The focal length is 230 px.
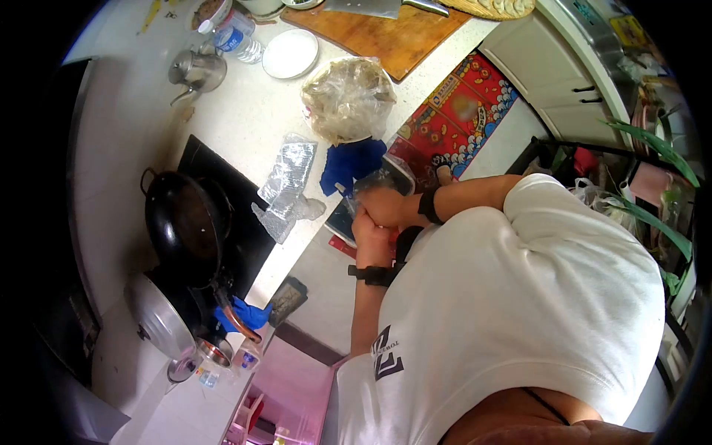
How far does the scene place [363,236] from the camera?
0.456m

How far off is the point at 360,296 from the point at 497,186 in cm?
31.7

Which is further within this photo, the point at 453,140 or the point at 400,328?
the point at 453,140

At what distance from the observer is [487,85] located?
100.5 centimetres

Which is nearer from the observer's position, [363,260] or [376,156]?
[363,260]

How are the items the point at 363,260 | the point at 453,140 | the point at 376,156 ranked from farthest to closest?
the point at 453,140, the point at 376,156, the point at 363,260

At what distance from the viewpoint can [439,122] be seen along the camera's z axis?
1128 millimetres

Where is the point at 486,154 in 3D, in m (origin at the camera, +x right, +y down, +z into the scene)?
(0.753, -0.513, 1.185)

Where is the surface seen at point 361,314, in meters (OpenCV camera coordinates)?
(-0.004, 0.149, 0.434)

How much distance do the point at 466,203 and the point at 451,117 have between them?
1.077 meters

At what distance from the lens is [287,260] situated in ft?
2.089

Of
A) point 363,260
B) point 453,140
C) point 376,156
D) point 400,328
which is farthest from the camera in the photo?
point 453,140

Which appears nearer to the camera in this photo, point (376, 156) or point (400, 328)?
point (400, 328)

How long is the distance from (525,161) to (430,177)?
0.664 m

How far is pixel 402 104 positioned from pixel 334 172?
0.737 feet

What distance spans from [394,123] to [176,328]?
2.760ft

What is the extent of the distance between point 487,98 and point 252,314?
5.361 ft

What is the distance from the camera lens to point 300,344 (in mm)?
2243

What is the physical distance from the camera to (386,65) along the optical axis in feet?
1.306

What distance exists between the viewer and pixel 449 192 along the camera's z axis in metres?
0.352

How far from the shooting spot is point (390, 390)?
190 mm

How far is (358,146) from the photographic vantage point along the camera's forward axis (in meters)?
0.476

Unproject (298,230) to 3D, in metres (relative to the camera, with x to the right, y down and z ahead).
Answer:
(-0.171, -0.022, 0.589)
